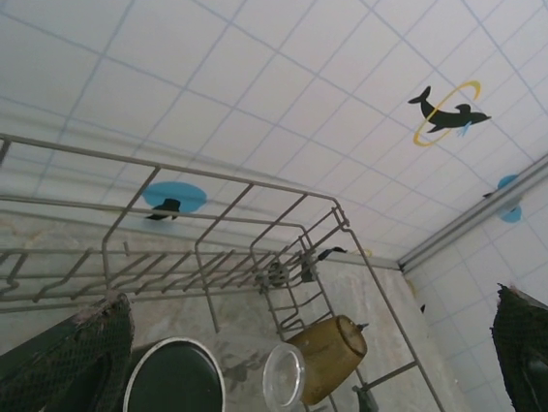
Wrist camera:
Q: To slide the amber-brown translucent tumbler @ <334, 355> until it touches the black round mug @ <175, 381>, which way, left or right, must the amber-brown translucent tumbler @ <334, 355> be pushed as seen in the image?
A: left
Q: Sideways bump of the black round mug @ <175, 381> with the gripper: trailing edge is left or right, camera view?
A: right
